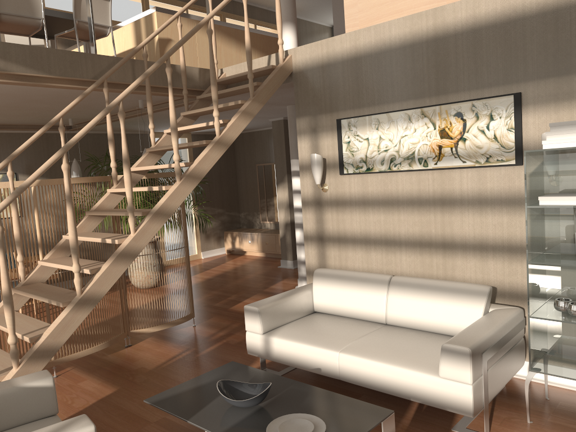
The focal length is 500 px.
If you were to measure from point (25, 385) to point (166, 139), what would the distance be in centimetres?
269

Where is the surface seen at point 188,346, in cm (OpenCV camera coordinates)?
(-93, 122, 469)

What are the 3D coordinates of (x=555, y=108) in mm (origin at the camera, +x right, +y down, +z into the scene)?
(1735, -699, 3236)

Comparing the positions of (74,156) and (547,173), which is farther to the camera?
(74,156)

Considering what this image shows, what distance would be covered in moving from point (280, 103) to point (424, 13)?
262 centimetres

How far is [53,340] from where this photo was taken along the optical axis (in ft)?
10.0

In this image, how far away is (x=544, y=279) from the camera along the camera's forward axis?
10.2 feet

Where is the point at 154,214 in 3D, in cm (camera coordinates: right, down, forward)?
(-96, -1, 357)

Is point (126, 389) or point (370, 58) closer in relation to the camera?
point (126, 389)

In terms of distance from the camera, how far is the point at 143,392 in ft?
12.3

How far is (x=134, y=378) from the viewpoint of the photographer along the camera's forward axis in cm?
401

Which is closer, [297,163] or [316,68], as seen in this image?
[316,68]

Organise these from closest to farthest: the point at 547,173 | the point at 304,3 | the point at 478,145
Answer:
1. the point at 547,173
2. the point at 478,145
3. the point at 304,3

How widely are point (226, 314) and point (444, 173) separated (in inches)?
119

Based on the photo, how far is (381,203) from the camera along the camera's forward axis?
4188mm

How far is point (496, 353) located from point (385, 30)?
256 centimetres

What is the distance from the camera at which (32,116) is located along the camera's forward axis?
20.9 ft

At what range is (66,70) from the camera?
4.16 m

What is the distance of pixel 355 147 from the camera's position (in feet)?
14.0

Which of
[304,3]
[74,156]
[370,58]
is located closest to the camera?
[370,58]

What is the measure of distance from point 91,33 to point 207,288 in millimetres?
3793

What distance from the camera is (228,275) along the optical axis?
783 cm

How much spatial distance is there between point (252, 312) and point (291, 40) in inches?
153
